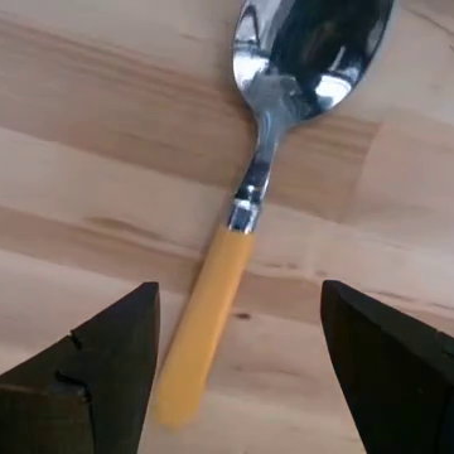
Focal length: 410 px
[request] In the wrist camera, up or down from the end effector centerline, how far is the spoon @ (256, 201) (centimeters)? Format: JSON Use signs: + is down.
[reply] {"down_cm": -1.3}
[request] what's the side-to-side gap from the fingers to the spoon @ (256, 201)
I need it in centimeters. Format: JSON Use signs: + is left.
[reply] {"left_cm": -0.7}
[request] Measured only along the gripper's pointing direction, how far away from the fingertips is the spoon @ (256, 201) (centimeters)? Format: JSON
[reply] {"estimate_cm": 4.3}
